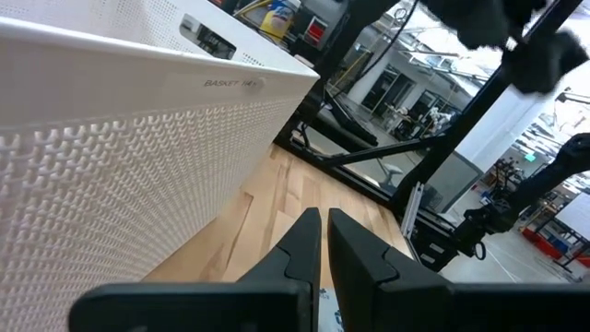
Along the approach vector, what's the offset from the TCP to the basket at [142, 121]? About 0.007 m along the axis.
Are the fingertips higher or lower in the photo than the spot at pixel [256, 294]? The fingertips are higher in the photo.
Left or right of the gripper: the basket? Left, as far as I can tell.
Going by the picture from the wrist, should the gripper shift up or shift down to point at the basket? Up, as the camera sees it.
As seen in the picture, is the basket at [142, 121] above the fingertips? Yes.
